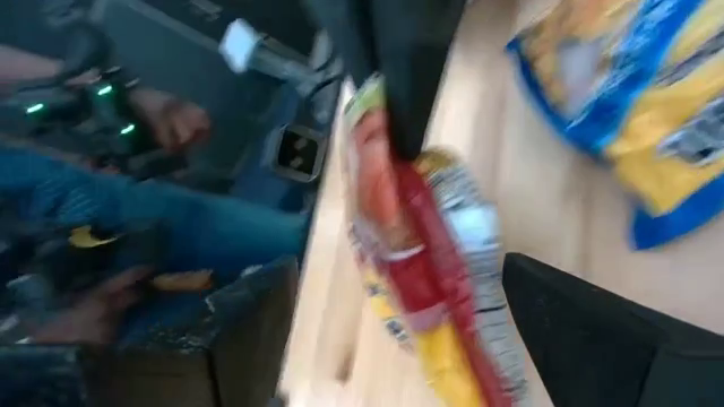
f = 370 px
Operator: Depth-wise, how much farther is the spot at <460, 89> than the spot at <672, 268>? (in inches) Roughly is fine.
Robot: 4 inches.
Operator: Depth-wise, how much farther is the spot at <634, 248> than the spot at <279, 287>? (in inches) Roughly is fine.
Robot: 2 inches.
Operator: Depth-wise, how much farther is the spot at <540, 39> than the spot at <531, 339>? (in inches) Roughly is fine.
Robot: 3 inches.
